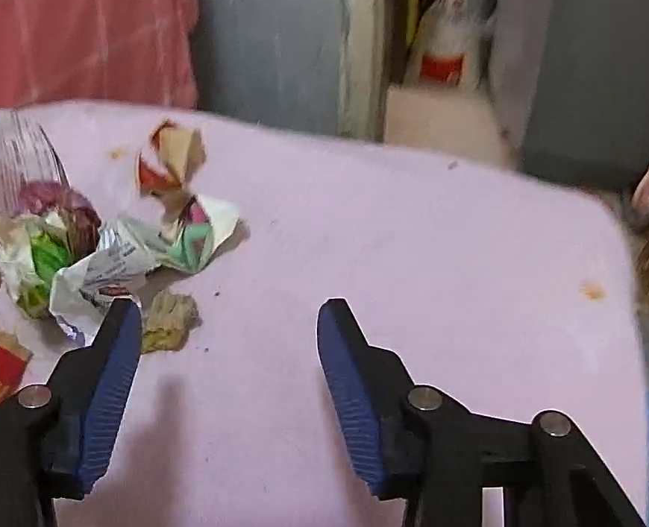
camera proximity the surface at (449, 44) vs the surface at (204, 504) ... The surface at (204, 504)
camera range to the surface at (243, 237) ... 8.1 inches
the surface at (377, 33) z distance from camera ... 24.0 inches
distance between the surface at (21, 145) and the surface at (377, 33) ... 22.6 inches
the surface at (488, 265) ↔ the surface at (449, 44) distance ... 54.6 inches
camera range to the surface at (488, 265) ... 7.7 inches
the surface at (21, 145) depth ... 6.4 inches
